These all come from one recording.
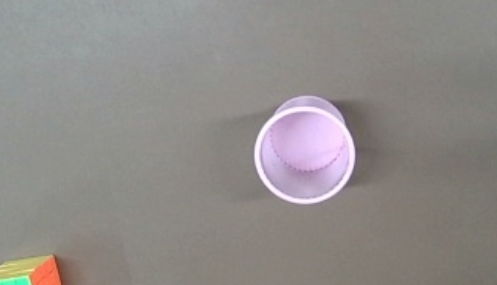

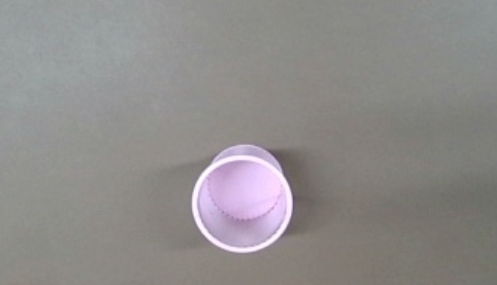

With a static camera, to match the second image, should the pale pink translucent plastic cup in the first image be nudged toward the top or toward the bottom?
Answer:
toward the bottom
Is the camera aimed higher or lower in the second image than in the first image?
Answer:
higher
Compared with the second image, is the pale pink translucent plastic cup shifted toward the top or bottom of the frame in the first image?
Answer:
top
